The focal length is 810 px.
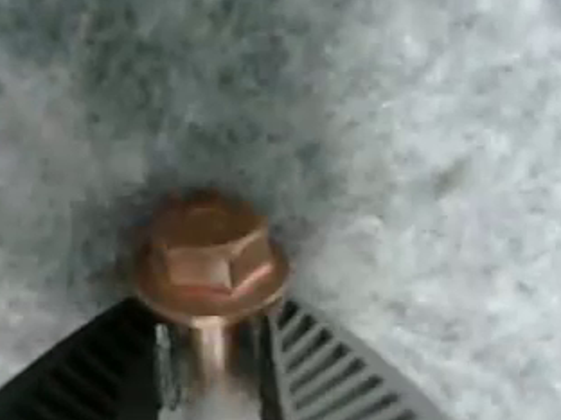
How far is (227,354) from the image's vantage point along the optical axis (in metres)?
0.110

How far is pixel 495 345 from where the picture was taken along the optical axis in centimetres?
12.5

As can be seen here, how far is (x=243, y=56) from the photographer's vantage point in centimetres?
9.8

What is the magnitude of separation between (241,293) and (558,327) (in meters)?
0.052

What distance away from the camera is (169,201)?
104mm

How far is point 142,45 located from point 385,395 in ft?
0.167

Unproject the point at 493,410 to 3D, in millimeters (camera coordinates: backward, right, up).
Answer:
(-130, 33, -31)

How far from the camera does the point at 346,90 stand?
103 millimetres

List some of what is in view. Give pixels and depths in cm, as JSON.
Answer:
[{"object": "copper bolt", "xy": [211, 259], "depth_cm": 10.2}]

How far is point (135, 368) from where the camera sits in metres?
0.107

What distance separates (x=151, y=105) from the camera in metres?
0.097

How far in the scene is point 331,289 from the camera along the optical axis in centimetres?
11.5

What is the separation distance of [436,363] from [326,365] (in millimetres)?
26

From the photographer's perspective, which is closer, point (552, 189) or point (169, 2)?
point (169, 2)

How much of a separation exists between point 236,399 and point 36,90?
0.166 ft

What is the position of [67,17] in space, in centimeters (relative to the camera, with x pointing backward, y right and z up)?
(-9.1, -2.4, 2.2)

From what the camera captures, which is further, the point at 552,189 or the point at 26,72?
the point at 552,189
